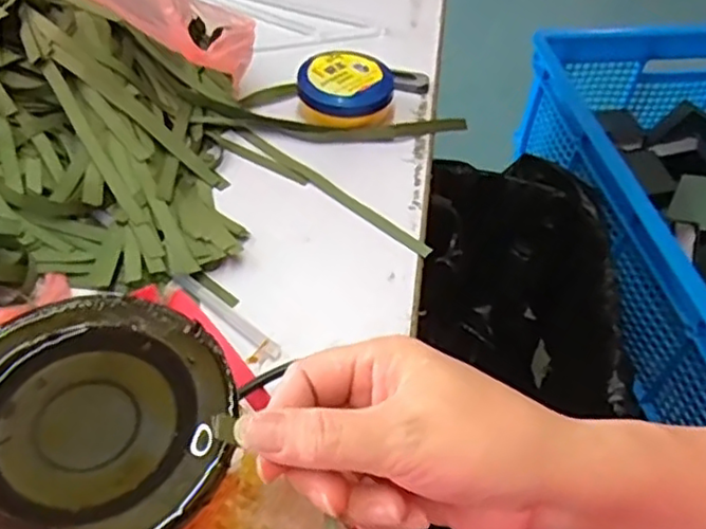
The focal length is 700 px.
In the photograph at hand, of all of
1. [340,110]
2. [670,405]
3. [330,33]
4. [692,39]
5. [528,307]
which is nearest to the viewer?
[340,110]

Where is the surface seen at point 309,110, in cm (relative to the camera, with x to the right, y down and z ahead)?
(-3.3, -11.6, 53.1)

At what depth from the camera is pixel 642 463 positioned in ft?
0.869

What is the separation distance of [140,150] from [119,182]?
1.18 inches

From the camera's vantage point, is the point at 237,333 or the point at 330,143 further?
the point at 330,143

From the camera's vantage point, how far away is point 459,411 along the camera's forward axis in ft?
0.852

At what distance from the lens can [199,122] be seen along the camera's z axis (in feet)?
1.706

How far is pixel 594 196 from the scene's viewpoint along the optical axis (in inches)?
36.36

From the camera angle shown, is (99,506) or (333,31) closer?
(99,506)

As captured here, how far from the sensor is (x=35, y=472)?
265 millimetres

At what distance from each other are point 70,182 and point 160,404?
0.728ft

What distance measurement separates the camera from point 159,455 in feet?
0.897

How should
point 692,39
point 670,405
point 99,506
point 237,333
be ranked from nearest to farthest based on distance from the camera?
point 99,506
point 237,333
point 670,405
point 692,39

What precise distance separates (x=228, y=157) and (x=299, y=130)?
0.189ft

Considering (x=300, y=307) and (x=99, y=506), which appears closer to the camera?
(x=99, y=506)

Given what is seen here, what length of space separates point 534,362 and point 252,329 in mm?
710

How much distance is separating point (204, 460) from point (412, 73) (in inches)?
15.73

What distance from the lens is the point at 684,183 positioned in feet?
3.447

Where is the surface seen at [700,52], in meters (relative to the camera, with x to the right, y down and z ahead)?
(0.568, -0.346, 1.150)

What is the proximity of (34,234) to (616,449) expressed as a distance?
35.4cm

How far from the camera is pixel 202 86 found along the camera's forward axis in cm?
54.7

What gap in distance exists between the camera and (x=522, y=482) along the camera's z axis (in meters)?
0.255

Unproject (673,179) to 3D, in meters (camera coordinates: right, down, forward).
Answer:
(0.504, -0.134, 1.104)
